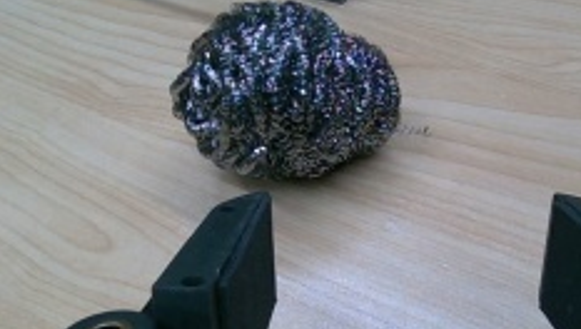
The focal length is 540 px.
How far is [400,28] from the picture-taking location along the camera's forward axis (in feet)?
0.806

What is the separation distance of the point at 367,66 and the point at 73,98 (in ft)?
0.430

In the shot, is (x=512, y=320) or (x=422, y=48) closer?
(x=512, y=320)

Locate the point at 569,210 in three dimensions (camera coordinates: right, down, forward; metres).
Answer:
(0.048, 0.008, 0.088)

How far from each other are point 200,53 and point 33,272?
83 millimetres

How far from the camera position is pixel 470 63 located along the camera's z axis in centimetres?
22.1

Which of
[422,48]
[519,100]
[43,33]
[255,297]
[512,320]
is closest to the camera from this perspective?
[255,297]

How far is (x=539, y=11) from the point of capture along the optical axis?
0.799 feet

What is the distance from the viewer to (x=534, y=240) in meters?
0.153

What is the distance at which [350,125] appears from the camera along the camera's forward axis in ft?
0.547

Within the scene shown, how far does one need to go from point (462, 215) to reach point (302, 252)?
0.168ft

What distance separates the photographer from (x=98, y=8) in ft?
0.962

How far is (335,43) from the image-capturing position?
0.168m

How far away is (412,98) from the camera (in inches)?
8.20

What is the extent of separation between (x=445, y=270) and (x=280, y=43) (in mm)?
81

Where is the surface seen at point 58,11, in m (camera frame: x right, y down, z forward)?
(-0.114, -0.076, 0.296)

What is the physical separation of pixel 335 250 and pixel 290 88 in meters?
0.049

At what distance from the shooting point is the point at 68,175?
0.203m

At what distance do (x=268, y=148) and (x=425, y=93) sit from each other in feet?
0.256

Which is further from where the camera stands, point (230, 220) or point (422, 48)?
point (422, 48)

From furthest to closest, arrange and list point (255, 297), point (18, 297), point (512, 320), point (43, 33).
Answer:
1. point (43, 33)
2. point (18, 297)
3. point (512, 320)
4. point (255, 297)

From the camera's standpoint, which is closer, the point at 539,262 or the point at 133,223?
the point at 539,262

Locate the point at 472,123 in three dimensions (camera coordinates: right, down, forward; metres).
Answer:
(0.067, -0.015, 0.194)
